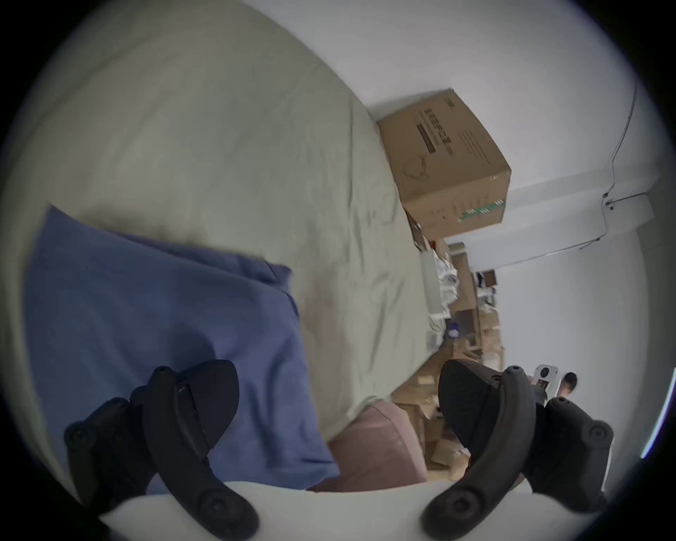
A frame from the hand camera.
how far past point column 382, row 217 is point column 478, row 305, depth-wise
No need to be exact.
=> 1594 mm.
distance from point column 482, row 254 to point column 410, row 278? No need to be exact.
=> 2659 mm.
Report the depth value at point column 511, row 323. No need to be exact.
=> 2108 mm.
